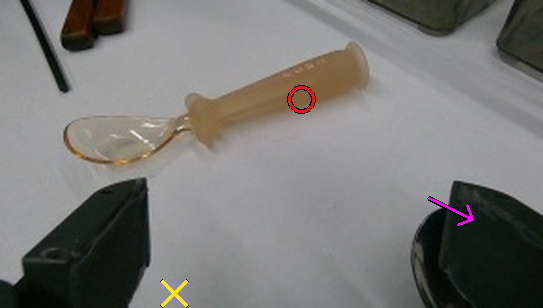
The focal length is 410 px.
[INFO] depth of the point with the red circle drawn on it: 0.179 metres
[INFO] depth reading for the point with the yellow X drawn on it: 0.130 metres
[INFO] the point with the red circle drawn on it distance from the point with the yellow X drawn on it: 0.096 metres
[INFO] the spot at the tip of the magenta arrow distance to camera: 0.084 metres
